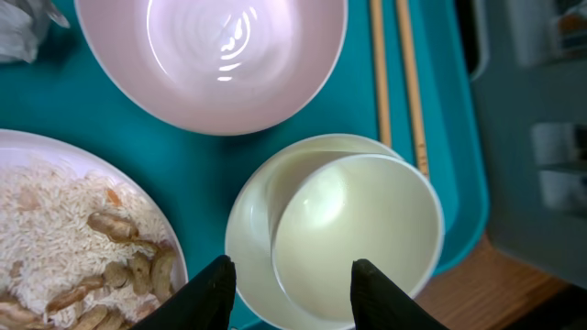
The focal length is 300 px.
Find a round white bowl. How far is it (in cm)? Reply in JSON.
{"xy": [221, 63], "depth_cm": 18.1}
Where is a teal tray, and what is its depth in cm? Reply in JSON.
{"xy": [64, 104], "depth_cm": 16.9}
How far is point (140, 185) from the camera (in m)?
0.184
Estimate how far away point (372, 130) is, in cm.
21.3
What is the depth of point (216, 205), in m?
0.197
